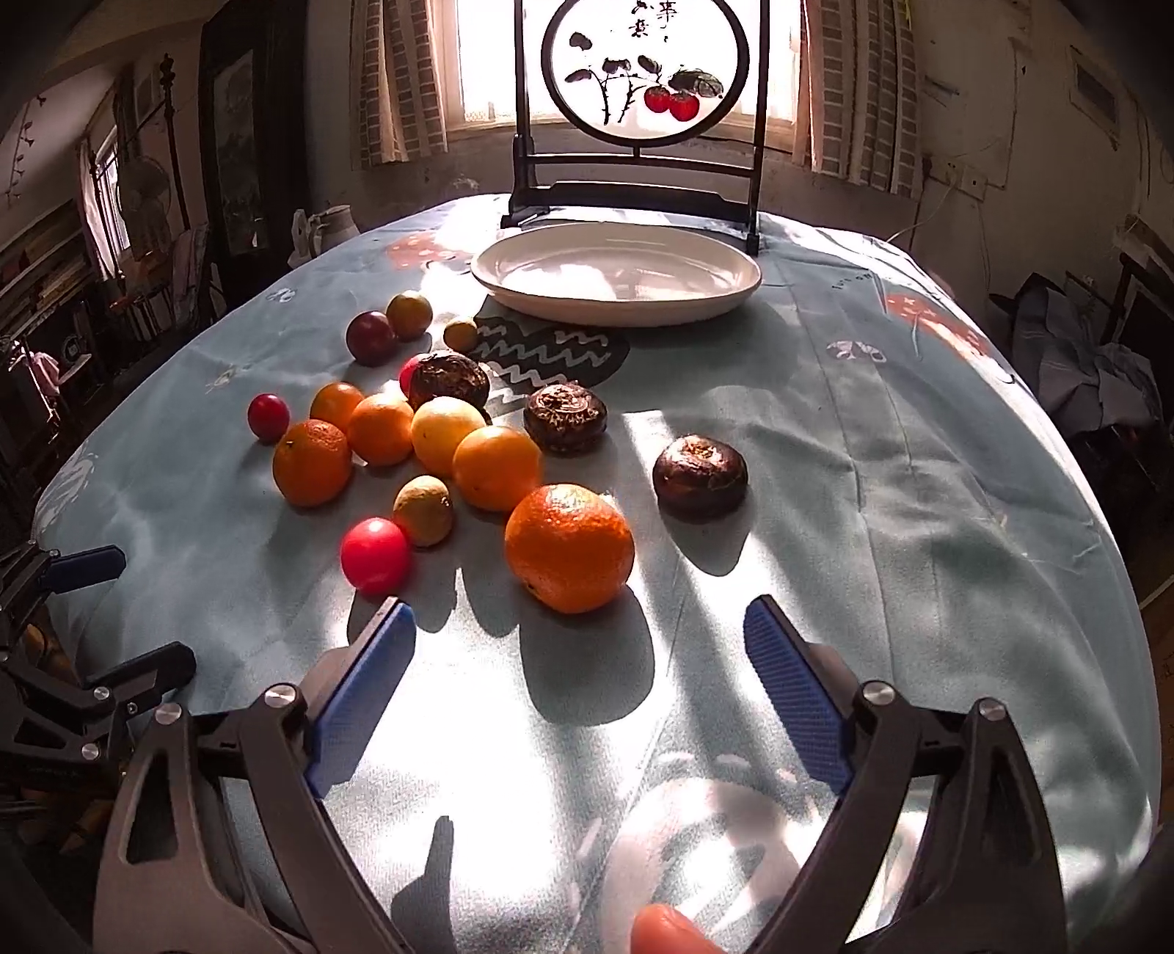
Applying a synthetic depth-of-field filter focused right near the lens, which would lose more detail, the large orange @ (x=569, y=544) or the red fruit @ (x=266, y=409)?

the red fruit

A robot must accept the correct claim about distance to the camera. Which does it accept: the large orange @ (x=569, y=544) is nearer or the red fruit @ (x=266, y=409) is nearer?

the large orange is nearer

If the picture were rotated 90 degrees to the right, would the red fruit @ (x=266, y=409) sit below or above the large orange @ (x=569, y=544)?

above

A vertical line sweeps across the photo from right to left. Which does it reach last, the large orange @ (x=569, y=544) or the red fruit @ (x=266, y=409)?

the red fruit

